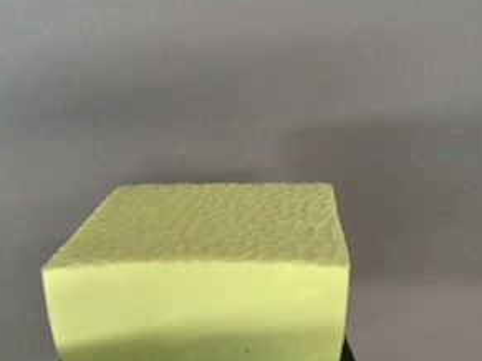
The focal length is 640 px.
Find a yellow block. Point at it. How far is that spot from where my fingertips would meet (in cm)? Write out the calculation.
Where the fingertips would meet: at (213, 350), depth ≈ 16.4 cm
Yellow block: at (197, 297), depth ≈ 11.5 cm
Forward = object depth − fingertip depth = 11.5 − 16.4 = -4.9 cm
Right of the fingertips ≈ 0.0 cm
Down from the fingertips ≈ -2.7 cm
Total distance = √(forward² + right² + down²) = √((-4.9)² + 0.0² + (-2.7)²) = 5.6 cm
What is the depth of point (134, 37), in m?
0.237
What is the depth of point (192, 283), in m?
0.115
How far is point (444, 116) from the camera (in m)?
0.229
